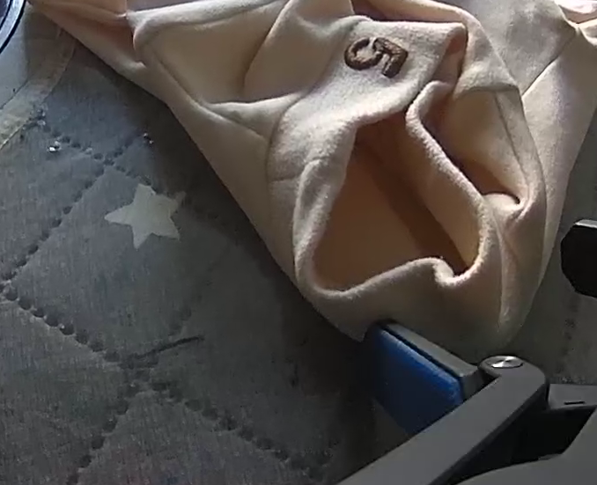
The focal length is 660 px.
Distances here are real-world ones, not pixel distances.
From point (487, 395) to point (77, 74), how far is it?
0.199 metres

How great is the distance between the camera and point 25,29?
0.835 ft

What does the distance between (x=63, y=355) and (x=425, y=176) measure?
10.7cm

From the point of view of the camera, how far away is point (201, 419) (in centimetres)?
16.1

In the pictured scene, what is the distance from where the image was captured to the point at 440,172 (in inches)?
6.47

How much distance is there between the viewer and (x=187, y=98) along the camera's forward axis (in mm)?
192

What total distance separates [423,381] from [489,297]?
47 millimetres

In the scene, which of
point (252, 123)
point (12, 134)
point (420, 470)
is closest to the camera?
point (420, 470)

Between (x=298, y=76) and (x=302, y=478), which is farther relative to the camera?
(x=298, y=76)

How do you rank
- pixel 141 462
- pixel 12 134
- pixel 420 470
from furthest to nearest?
pixel 12 134
pixel 141 462
pixel 420 470

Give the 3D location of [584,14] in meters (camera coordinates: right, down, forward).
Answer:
(0.130, -0.093, 0.256)

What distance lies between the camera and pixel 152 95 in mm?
225

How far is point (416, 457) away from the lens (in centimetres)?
7.8

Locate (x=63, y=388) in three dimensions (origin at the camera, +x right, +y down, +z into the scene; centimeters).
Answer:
(-6.0, 4.0, 16.1)

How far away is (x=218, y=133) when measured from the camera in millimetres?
188

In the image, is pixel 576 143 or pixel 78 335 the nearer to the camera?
pixel 78 335

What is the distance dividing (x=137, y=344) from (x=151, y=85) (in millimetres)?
97

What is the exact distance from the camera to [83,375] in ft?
0.537

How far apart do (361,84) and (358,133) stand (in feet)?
0.070

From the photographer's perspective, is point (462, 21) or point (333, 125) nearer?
point (333, 125)

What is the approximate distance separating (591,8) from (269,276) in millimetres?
194

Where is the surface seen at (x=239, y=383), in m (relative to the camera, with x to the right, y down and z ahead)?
(-0.014, 0.037, 0.168)

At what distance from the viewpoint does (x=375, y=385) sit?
0.435ft
